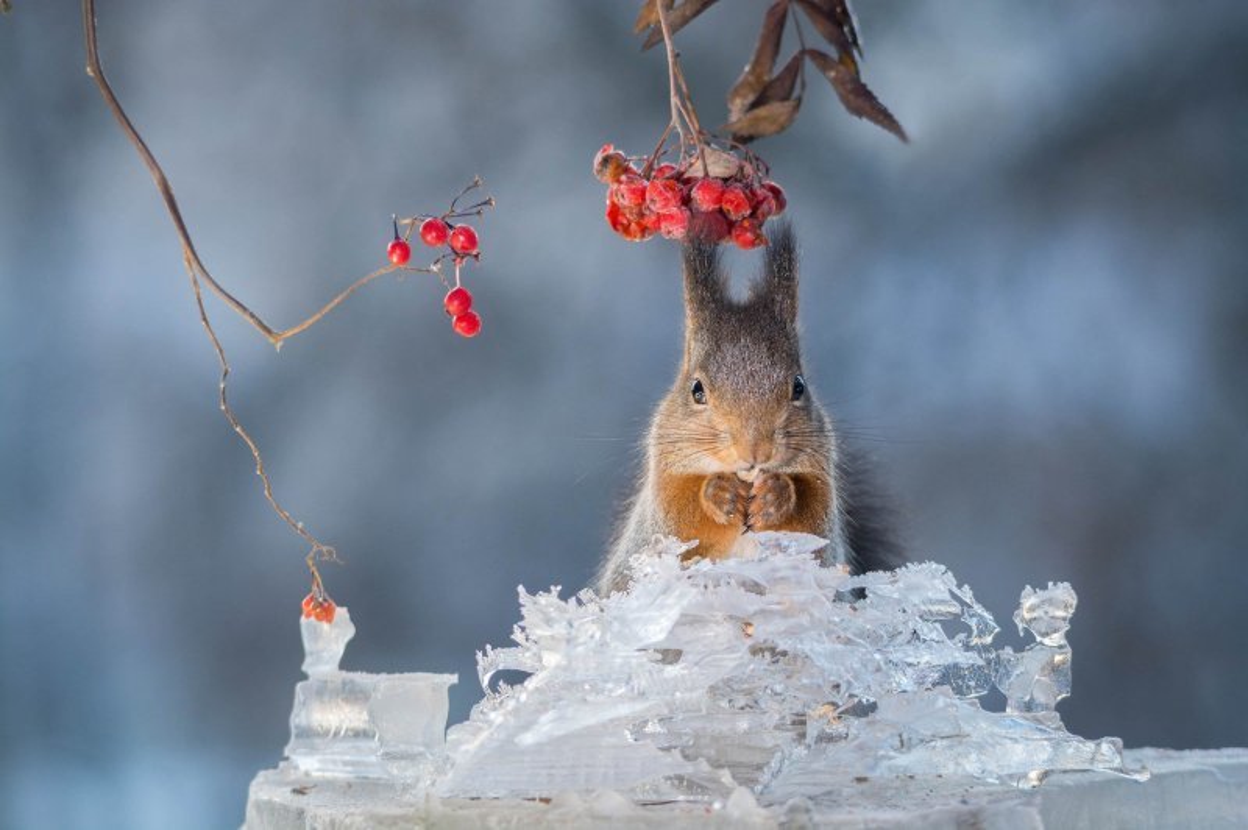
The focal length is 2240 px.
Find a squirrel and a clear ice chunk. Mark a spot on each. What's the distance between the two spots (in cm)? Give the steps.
Squirrel: at (748, 436), depth ≈ 73.3 cm
Clear ice chunk: at (765, 684), depth ≈ 58.9 cm
Gap in the image plane ≈ 6.4 cm
Depth gap = 73.3 - 58.9 = 14.4 cm
Straight-line distance = √(gap in the image plane² + depth gap²) = √(6.4² + 14.4²) = 15.8 cm
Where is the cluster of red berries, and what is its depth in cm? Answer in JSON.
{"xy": [687, 202], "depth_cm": 67.0}
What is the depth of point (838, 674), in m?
0.586
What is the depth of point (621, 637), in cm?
57.7
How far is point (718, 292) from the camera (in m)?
0.776
